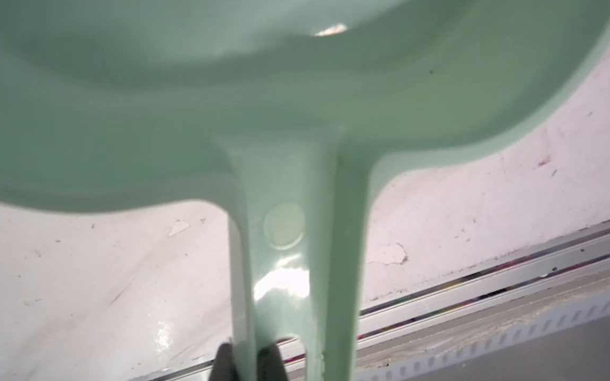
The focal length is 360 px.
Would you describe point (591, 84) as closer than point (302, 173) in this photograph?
No

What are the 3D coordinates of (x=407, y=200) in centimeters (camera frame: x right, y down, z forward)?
(4.2, 0.3, 16.3)

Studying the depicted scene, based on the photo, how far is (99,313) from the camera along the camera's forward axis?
158 millimetres

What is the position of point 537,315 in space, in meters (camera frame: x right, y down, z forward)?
(0.161, 0.081, 0.290)

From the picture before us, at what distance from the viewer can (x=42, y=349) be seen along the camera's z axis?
0.539 ft

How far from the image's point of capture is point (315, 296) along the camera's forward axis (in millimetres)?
87

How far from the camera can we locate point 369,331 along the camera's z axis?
246 mm

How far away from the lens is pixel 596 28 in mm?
79

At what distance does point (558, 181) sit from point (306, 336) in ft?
0.498

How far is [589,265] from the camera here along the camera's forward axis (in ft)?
0.843

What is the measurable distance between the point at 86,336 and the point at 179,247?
0.075 metres

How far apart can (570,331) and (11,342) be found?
0.385 metres

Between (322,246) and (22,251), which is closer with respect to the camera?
(322,246)

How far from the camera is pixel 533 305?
27.6 centimetres

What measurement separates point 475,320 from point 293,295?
22.6 cm

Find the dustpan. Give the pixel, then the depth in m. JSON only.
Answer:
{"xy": [190, 13], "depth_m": 0.074}

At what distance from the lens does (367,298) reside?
0.211 meters

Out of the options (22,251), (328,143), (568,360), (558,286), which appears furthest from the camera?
(568,360)
